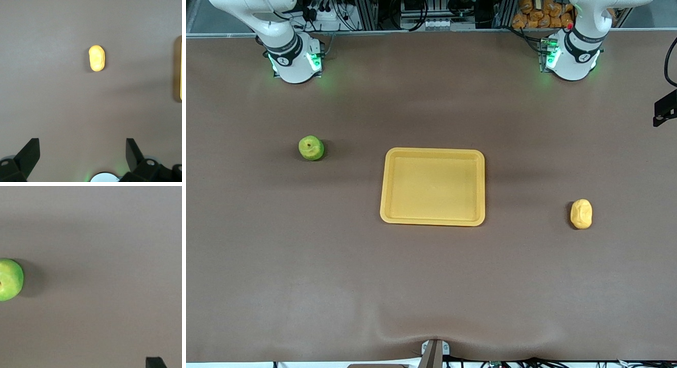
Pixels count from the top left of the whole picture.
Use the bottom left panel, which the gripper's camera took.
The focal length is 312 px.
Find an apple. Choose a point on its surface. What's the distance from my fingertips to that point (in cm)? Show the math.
Where the fingertips would meet: pixel (54, 363), depth ≈ 16.4 cm
Apple: pixel (2, 280), depth ≈ 58.4 cm
Ahead = object depth - fingertip depth = 58.4 - 16.4 = 42.0 cm
Right of the fingertips ≈ -12.6 cm
Down from the fingertips ≈ -0.4 cm
Straight-line distance = √(ahead² + right² + down²) = √(42.0² + (-12.6)² + (-0.4)²) = 43.9 cm
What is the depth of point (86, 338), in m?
0.675
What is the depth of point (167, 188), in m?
0.581
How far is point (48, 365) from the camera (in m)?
0.701
